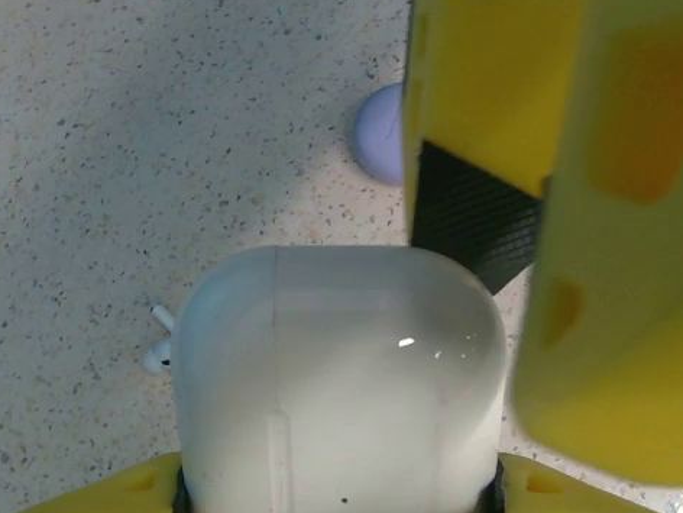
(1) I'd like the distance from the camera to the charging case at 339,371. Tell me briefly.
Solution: Depth: 6.5 cm.
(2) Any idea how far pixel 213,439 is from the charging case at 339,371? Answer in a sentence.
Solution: The distance is about 1.8 cm.
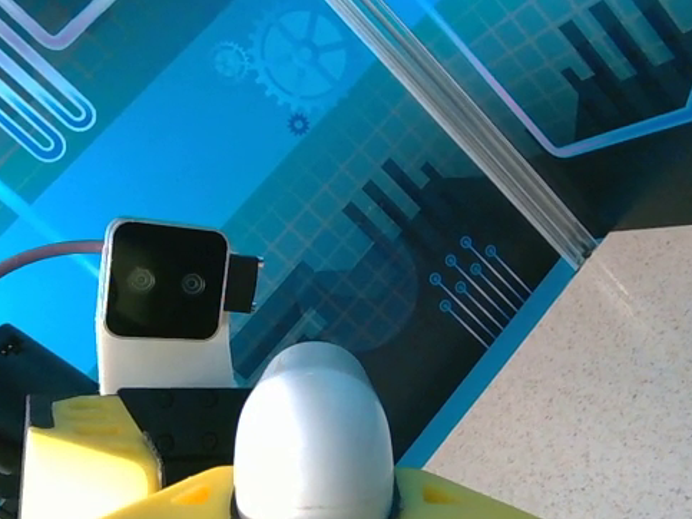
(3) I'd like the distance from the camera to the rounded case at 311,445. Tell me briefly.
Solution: Depth: 7.0 cm.
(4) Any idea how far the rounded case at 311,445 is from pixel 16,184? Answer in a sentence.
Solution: The distance is about 73.9 cm.
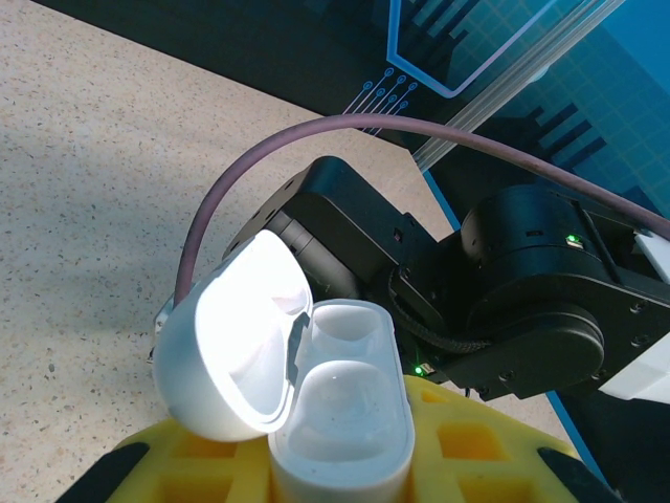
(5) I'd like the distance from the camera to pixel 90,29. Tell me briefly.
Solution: Depth: 46.3 cm.
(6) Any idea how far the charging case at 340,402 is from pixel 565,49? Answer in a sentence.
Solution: The distance is about 91.4 cm.
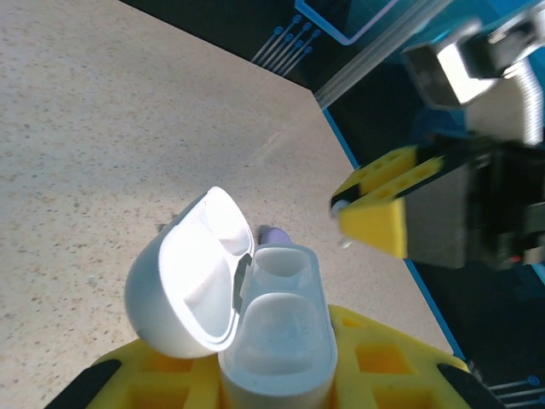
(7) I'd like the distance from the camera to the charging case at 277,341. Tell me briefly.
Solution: Depth: 6.5 cm.
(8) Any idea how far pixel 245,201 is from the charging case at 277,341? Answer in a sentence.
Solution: The distance is about 39.1 cm.
